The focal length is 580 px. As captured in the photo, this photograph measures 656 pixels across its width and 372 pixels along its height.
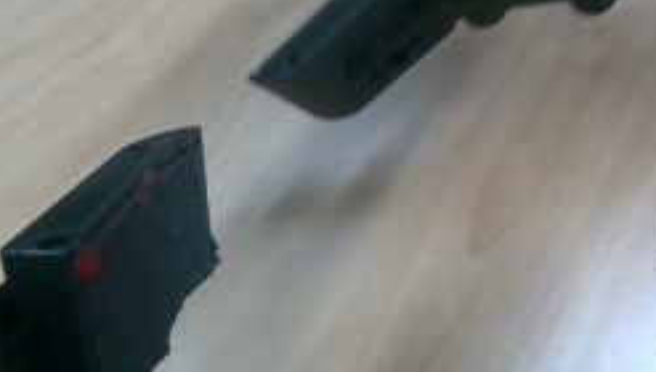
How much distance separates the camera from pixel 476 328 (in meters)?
0.20

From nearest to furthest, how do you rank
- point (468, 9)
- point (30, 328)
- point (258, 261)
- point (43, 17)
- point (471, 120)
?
1. point (30, 328)
2. point (468, 9)
3. point (258, 261)
4. point (471, 120)
5. point (43, 17)

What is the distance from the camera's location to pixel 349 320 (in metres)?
0.20

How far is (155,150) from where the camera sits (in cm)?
9.1

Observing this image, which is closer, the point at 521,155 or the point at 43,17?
the point at 521,155

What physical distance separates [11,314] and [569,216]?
0.19m

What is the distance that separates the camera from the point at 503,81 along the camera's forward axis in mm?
246

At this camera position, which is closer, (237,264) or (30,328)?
(30,328)

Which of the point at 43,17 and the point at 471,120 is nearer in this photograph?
the point at 471,120

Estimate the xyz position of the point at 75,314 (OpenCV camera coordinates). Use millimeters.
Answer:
(-28, 14, 69)

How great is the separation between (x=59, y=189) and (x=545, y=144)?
0.635 ft

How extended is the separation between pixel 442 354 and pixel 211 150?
0.12 metres

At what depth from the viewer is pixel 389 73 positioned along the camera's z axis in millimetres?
125

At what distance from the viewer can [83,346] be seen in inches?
2.77

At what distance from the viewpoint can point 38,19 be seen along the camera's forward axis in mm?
284

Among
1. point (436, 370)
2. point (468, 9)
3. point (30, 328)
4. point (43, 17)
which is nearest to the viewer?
point (30, 328)

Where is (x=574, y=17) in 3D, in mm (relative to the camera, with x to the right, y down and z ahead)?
(119, -81, 262)

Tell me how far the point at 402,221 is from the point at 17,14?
21.3cm

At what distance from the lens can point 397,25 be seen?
0.12 meters

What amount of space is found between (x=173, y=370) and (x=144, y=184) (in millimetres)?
133

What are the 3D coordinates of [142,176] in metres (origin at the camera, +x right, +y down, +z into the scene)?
(-0.025, -0.001, 0.082)

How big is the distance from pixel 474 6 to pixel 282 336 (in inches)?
5.13

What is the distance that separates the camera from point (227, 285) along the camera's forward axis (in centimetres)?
21.0
